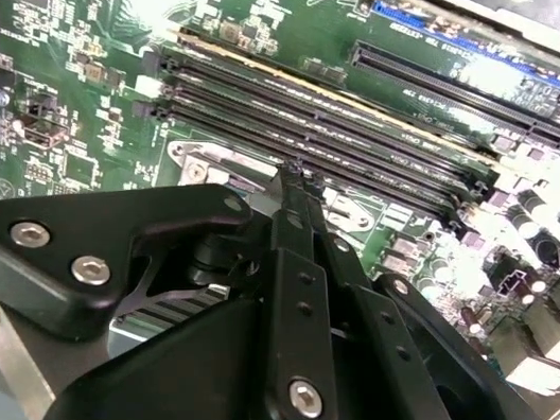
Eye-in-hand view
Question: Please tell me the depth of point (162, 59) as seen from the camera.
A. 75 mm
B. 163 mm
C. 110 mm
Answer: B

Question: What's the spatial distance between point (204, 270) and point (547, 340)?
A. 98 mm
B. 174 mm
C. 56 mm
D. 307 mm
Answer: B

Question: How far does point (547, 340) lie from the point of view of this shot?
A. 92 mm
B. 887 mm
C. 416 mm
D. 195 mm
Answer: D

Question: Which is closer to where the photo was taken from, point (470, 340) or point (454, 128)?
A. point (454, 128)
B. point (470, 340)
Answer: A

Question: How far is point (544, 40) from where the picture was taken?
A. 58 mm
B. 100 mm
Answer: B

